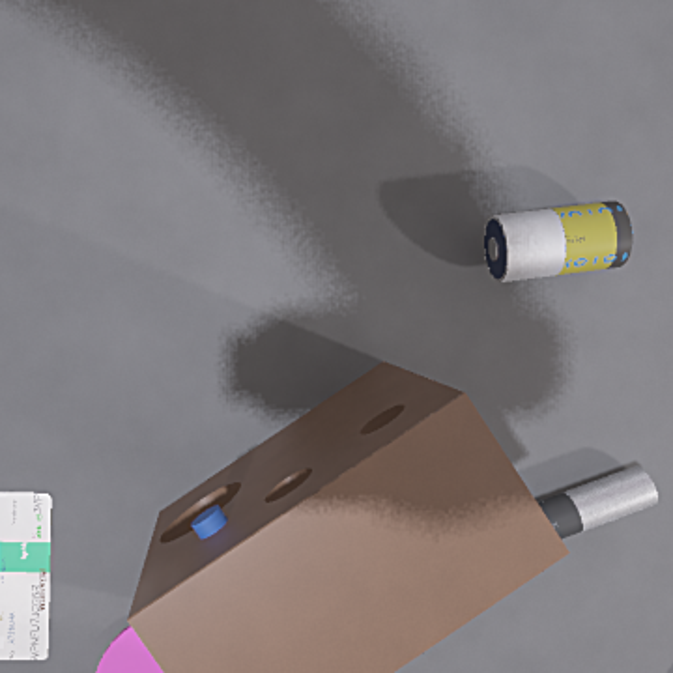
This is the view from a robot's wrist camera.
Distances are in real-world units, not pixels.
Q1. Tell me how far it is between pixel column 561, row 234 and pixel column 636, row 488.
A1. 13.4 centimetres

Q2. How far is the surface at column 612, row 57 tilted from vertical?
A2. 90 degrees

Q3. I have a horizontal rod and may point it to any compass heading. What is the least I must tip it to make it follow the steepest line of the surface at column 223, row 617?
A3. 0 degrees

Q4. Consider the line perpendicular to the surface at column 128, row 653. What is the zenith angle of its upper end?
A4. 0 degrees

